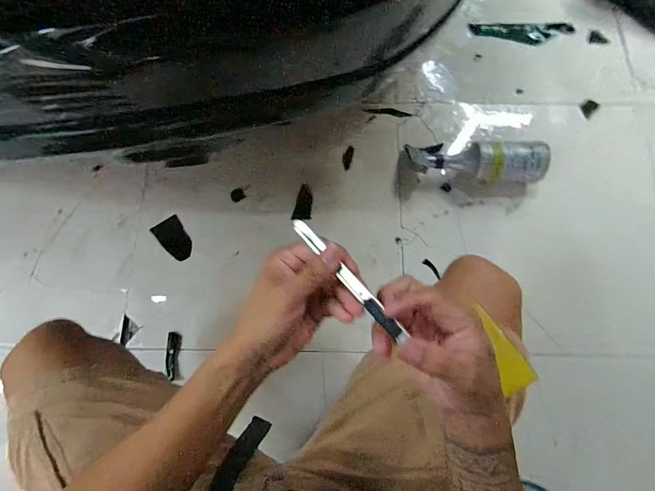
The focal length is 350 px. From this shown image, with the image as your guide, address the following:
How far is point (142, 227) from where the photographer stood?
2.582ft

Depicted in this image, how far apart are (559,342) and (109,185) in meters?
1.049

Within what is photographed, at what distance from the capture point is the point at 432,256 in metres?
0.767

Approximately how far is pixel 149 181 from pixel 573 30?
3.835 feet

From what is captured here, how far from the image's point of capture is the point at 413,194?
0.788 meters

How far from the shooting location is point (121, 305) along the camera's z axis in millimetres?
745

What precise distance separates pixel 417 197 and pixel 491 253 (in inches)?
8.17

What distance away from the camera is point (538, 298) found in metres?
0.741

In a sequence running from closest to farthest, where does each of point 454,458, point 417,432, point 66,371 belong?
point 454,458, point 417,432, point 66,371

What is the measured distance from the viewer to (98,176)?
81.1 cm

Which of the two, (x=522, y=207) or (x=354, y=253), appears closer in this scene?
(x=354, y=253)

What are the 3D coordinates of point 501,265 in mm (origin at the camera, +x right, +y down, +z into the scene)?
(389, 44, 773)

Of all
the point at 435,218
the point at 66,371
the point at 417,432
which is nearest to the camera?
the point at 417,432

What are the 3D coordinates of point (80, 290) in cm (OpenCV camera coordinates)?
(-54.4, 9.8, 76.2)

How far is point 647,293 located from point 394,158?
26.09 inches

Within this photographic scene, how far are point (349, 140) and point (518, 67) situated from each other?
500 millimetres

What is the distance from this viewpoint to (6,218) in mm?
797

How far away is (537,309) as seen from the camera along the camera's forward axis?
746mm

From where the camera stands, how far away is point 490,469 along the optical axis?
0.946 feet

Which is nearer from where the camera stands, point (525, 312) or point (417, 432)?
point (417, 432)

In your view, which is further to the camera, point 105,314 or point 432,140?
point 432,140

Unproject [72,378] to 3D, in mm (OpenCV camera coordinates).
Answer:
(-316, 165, 428)

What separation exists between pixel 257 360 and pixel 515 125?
887 mm
